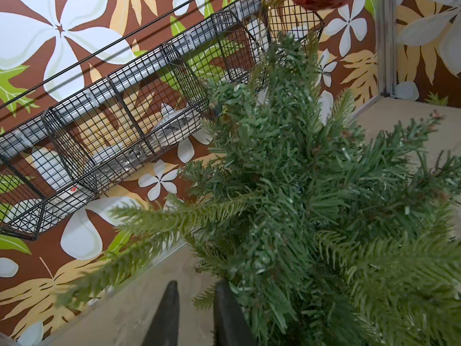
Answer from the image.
Question: Which vertical edge of the frame is the closest one to the tree, left or right?
Answer: right

Question: If you push the tree sideways from its left side, as seen from the camera, does it move away from the gripper or toward the gripper?
Answer: away from the gripper

